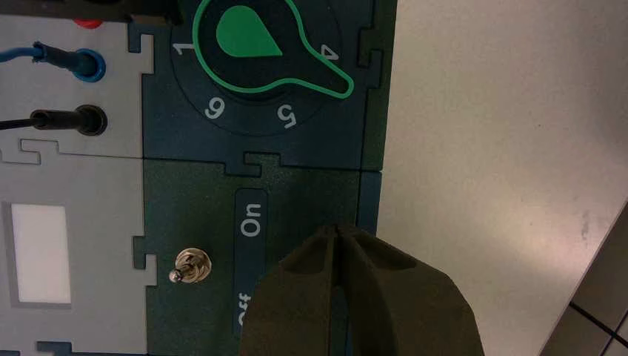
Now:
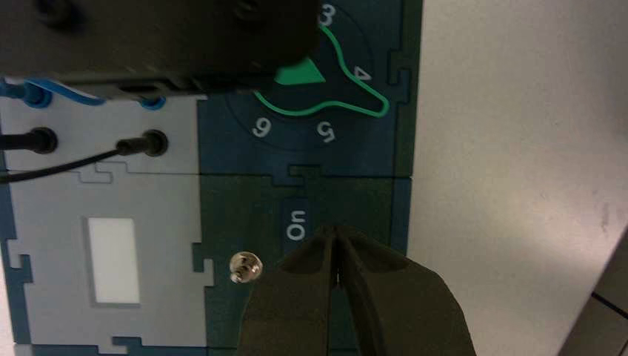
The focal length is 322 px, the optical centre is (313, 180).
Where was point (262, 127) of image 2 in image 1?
[215, 108]
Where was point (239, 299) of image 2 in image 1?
[183, 300]
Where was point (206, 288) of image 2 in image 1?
[147, 287]
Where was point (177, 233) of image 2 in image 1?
[115, 224]
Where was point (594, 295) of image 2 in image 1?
[571, 305]
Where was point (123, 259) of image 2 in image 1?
[52, 253]
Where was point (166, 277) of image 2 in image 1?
[103, 274]
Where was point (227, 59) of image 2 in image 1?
moved
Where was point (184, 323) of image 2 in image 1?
[122, 327]
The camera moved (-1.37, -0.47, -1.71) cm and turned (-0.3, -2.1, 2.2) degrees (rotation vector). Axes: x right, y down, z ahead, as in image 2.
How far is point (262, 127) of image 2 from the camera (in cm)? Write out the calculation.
In image 1: (215, 108)
Lens distortion: small
Corrected for the turn = (215, 108) rotated by (0.3, 2.1, -2.2) degrees = (225, 111)
Shift in x = 225 − 262 = -37 px
Pixels from centre = 225 − 313 = -88 px
Depth = (focal length × move right − pixels from centre × move ahead) / shift = (322 × (-1.37) − (-88) × (-1.71)) / (-37) = (-441.14 − 150.48) / (-37) = -591.62 / (-37) = 16.0 cm
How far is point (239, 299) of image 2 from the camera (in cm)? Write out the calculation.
In image 1: (183, 300)
Lens distortion: small
Corrected for the turn = (183, 300) rotated by (0.3, 2.1, -2.2) degrees = (201, 301)
Shift in x = 201 − 239 = -38 px
Pixels from centre = 201 − 313 = -112 px
Depth = (focal length × move right − pixels from centre × move ahead) / shift = (322 × (-1.37) − (-112) × (-1.71)) / (-38) = (-441.14 − 191.52) / (-38) = -632.66 / (-38) = 16.6 cm
